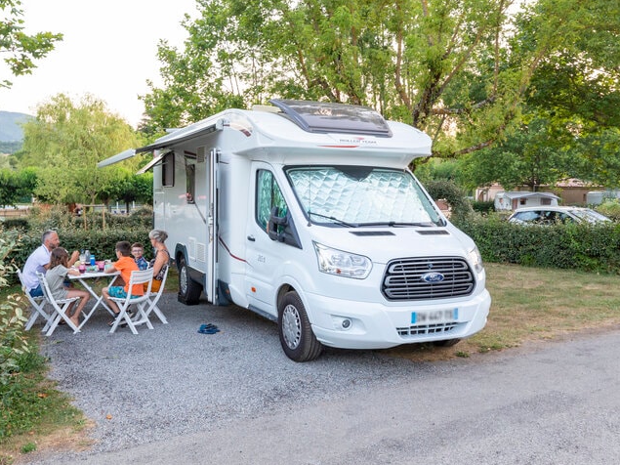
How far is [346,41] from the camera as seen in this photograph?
1174cm

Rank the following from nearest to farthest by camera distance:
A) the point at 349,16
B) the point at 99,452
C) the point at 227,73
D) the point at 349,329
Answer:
the point at 99,452, the point at 349,329, the point at 349,16, the point at 227,73

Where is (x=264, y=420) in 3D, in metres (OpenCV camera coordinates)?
(-0.36, 1.49, 4.42)

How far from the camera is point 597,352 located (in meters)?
6.44

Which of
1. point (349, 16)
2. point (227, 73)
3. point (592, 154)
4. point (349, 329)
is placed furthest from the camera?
point (592, 154)

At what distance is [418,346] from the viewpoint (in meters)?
6.55

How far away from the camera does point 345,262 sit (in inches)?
210

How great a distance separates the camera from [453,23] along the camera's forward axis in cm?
1107

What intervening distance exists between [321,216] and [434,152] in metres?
7.53

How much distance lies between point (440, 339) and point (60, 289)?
15.0 ft

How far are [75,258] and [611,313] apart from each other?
789 centimetres

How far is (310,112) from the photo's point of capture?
660cm

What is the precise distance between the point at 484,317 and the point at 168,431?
11.1 ft

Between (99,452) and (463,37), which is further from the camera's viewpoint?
(463,37)

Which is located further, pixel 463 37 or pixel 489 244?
pixel 489 244

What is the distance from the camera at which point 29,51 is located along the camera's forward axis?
33.5 ft

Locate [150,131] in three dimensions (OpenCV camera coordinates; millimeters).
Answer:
(-4519, -2869, 15763)

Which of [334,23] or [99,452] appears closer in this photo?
[99,452]

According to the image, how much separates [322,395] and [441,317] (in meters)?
1.39

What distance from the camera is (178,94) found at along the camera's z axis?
1394cm

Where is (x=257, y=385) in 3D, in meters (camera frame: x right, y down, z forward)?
(-0.49, 1.43, 5.22)

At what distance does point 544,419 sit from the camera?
175 inches

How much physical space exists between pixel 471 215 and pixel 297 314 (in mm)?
12395
